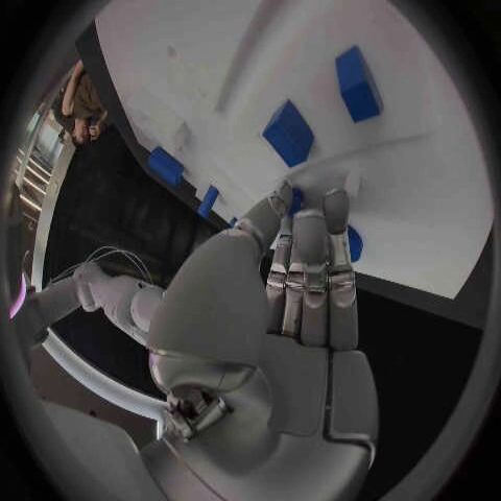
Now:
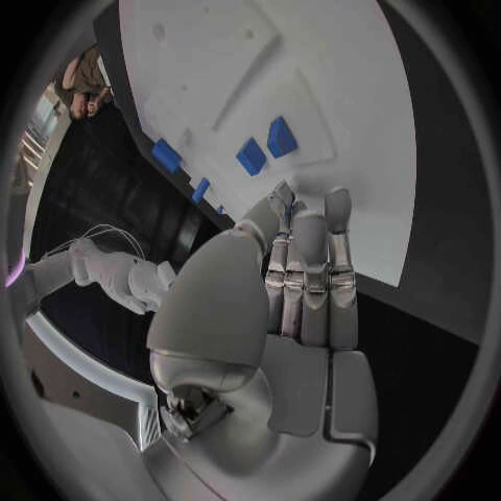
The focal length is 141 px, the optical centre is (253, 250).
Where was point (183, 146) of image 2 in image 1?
[181, 149]
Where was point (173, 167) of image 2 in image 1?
[174, 178]
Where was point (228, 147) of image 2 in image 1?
[241, 135]
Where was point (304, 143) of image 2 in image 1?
[383, 107]
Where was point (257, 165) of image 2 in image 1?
[297, 148]
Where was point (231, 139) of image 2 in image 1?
[245, 119]
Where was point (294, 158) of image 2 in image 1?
[361, 134]
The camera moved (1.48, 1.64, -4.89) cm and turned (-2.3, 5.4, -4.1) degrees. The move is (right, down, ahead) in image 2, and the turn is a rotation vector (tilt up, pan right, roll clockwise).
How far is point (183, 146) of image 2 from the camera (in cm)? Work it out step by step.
In image 1: (181, 149)
Lens distortion: too large to triangulate
Estimated depth ≈ 19.3 cm
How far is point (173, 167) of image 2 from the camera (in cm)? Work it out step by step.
In image 1: (174, 178)
Lens distortion: too large to triangulate
Estimated depth ≈ 23.0 cm
